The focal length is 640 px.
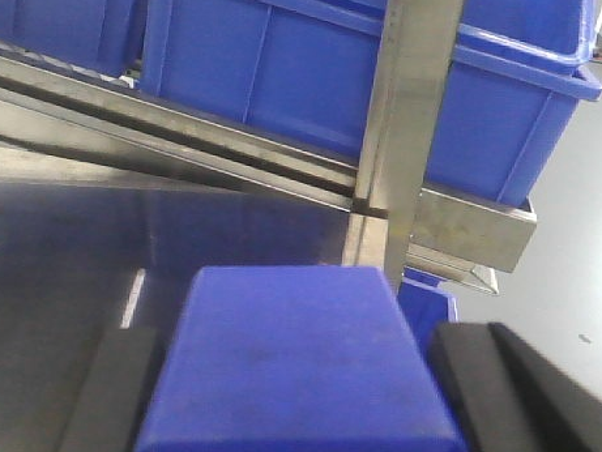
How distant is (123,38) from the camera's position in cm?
72.9

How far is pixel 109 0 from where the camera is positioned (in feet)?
2.314

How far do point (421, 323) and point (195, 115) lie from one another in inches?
28.08

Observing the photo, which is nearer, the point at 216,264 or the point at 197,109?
the point at 216,264

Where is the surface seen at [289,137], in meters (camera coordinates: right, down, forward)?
(-0.013, -0.095, 0.690)

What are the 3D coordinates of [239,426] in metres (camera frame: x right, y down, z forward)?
(-0.008, 0.025, 0.081)

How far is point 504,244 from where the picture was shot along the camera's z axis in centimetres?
67.7

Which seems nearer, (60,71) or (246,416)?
(246,416)

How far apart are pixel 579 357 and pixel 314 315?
1698 mm

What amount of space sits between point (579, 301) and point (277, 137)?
143.8cm

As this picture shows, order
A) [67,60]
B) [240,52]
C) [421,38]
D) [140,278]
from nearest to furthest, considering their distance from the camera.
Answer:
[140,278]
[421,38]
[240,52]
[67,60]

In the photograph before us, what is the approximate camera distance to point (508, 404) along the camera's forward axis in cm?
9.2

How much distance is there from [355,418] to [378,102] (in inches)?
20.75

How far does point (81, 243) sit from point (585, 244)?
191.8 centimetres

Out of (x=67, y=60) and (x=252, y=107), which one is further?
(x=67, y=60)

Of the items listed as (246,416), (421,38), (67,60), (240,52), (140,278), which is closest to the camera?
(246,416)

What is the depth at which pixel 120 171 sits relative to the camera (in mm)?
647

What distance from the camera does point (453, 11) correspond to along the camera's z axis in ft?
1.740

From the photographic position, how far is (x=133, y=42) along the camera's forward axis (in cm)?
74.3

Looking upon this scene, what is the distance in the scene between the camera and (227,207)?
0.615 meters

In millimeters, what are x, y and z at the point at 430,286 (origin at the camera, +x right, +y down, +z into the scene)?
(239, 112, 1205)

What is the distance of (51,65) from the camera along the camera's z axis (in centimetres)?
69.5

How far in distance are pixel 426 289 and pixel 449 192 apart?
0.550m
